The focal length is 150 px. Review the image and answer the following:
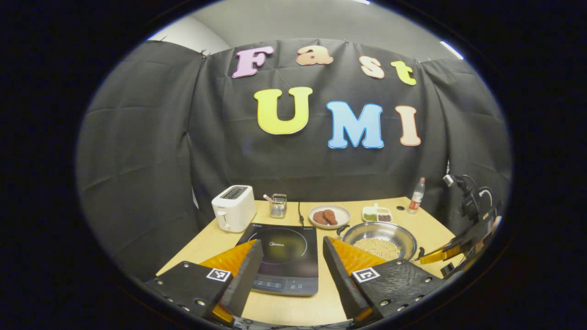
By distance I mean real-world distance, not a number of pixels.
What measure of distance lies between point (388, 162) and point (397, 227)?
54.4cm

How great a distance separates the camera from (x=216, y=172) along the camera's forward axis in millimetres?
907

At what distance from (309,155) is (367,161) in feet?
1.220

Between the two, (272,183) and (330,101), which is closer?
(330,101)

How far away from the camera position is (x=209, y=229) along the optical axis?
563 mm

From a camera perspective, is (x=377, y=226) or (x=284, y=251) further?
(x=377, y=226)

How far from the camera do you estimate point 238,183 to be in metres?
0.919

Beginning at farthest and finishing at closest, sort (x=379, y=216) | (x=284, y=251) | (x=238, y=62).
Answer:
(x=238, y=62), (x=379, y=216), (x=284, y=251)

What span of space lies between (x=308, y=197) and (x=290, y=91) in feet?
2.463

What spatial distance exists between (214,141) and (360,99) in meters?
0.985

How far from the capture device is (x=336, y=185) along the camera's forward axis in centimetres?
88.4

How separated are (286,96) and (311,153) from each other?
42.0cm

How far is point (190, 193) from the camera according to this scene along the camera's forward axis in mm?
847

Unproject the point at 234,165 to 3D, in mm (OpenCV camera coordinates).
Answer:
(-381, -25, 893)

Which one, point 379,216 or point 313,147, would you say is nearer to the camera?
point 379,216

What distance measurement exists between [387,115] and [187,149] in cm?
139.8

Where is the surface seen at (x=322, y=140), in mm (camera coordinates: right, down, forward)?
(169, -186, 830)

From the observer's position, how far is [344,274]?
7.4 centimetres

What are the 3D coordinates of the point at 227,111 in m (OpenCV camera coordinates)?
(-0.431, -0.423, 0.815)

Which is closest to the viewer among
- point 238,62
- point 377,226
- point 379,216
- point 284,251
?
point 284,251

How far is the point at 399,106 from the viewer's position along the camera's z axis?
0.729m

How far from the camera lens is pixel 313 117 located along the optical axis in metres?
0.801

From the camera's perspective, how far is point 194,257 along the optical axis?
35.6 centimetres
